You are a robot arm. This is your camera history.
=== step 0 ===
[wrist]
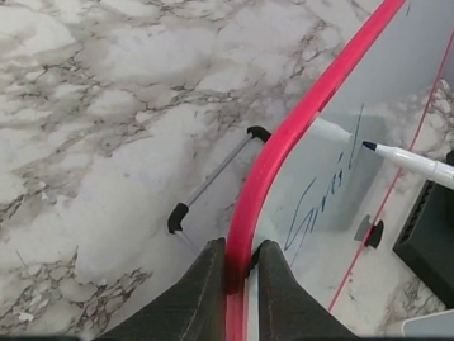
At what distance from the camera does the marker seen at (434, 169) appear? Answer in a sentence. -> The marker seen at (434, 169) has a depth from the camera of 0.225 m.
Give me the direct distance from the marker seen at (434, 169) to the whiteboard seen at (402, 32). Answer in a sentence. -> From the marker seen at (434, 169) to the whiteboard seen at (402, 32) it is 0.065 m.
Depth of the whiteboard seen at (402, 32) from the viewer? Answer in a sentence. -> The distance between the lens and the whiteboard seen at (402, 32) is 0.206 m.
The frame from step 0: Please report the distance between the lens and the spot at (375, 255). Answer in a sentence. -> Seen from the camera, the spot at (375, 255) lies at a depth of 0.500 m.
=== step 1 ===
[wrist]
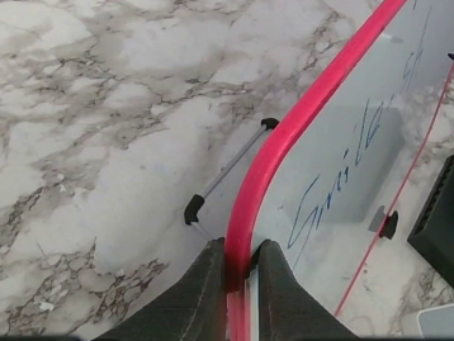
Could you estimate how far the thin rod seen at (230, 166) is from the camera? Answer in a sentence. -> From the lens, the thin rod seen at (230, 166) is about 0.441 m away.
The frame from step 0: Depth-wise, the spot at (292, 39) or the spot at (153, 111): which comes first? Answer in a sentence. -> Between the spot at (292, 39) and the spot at (153, 111), the one more in the foreground is the spot at (153, 111).
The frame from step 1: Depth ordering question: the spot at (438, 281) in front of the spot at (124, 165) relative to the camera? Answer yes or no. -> no
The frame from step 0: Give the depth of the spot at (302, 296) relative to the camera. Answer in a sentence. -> The range from the camera to the spot at (302, 296) is 0.097 m.
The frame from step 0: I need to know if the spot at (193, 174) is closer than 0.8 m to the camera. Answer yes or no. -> yes
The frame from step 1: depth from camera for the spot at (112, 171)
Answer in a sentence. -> From the lens, the spot at (112, 171) is about 0.389 m away.
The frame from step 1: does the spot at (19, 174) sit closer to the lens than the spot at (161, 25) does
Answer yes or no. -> yes
